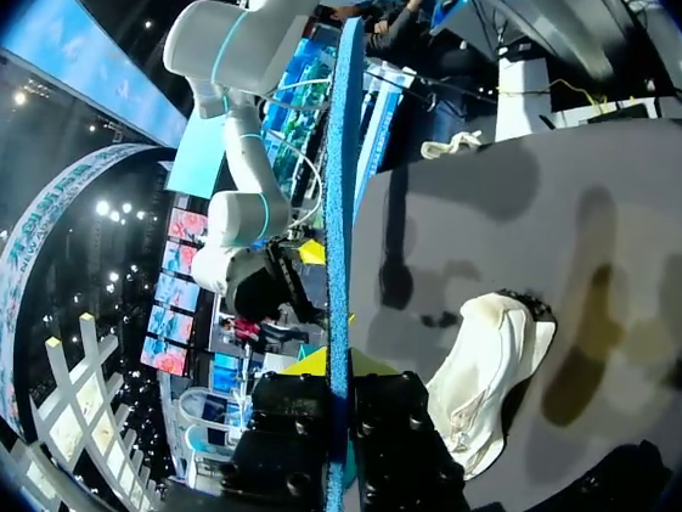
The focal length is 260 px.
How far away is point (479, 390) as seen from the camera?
206mm

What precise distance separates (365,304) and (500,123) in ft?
2.32

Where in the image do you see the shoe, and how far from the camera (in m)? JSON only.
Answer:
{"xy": [489, 359], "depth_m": 0.212}

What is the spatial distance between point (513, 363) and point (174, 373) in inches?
287.99

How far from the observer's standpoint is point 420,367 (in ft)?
1.45

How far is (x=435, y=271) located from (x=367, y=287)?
308mm

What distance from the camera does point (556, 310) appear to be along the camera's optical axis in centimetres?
22.1

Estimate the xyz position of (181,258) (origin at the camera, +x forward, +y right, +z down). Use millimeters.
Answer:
(5476, -3925, 60)

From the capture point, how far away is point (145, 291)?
508.3 centimetres

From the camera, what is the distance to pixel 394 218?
70.6 centimetres

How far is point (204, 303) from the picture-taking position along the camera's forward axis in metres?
5.64

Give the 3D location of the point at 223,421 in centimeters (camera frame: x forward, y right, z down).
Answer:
(432.6, -260.5, 358.1)

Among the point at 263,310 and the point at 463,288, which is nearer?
the point at 263,310

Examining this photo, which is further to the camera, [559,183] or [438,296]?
[438,296]

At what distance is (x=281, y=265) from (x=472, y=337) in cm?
25.9

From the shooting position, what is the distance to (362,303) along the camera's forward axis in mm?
768

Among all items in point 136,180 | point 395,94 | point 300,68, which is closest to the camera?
point 300,68

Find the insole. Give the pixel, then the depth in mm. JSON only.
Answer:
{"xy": [342, 209], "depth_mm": 77}

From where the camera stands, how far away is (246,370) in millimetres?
5134
